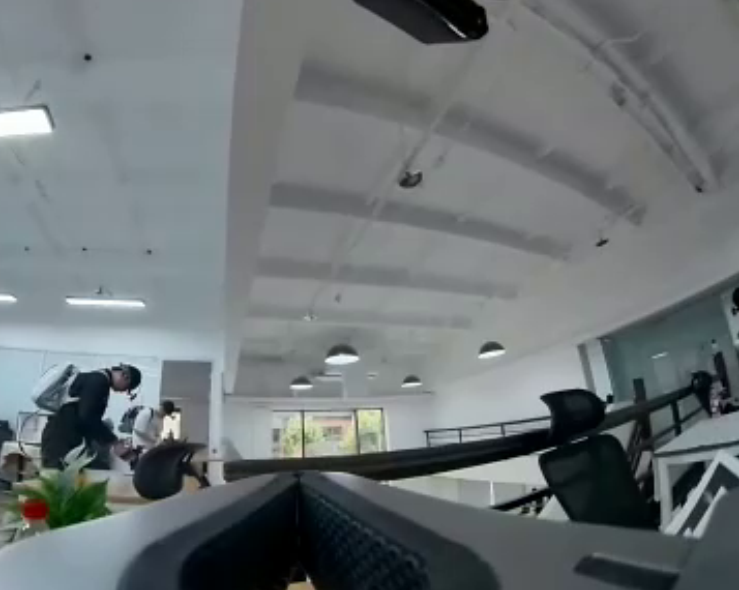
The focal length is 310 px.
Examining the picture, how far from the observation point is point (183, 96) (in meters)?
2.18

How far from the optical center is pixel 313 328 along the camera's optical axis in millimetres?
6410

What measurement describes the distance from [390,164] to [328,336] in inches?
157.00

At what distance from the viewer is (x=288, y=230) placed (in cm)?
417.8

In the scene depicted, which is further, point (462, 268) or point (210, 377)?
point (462, 268)

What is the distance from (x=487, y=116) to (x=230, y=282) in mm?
2835

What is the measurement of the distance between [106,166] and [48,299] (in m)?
3.42

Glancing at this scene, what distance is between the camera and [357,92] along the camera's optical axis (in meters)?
2.50

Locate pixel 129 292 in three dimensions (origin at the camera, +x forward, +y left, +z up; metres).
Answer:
(4.737, 4.406, 0.121)

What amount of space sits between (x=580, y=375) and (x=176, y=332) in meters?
7.62

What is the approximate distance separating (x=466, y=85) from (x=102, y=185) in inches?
153.30

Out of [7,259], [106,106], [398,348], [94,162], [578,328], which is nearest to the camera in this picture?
[106,106]

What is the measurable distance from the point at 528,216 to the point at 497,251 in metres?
0.89

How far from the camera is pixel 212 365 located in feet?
16.35

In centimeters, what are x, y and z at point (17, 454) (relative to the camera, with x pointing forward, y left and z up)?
(236.3, 492.9, -225.8)

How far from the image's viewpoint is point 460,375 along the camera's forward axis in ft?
23.15

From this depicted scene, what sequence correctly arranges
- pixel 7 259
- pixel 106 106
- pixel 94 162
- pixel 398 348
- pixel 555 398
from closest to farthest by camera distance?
pixel 555 398
pixel 106 106
pixel 94 162
pixel 7 259
pixel 398 348

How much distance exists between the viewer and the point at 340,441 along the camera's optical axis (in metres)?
5.94

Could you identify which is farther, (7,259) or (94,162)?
(7,259)

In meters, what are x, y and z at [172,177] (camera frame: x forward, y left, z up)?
(2.924, 2.093, 1.365)

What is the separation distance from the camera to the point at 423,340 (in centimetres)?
736.2

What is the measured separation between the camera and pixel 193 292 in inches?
205.54

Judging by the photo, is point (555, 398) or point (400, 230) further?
point (400, 230)
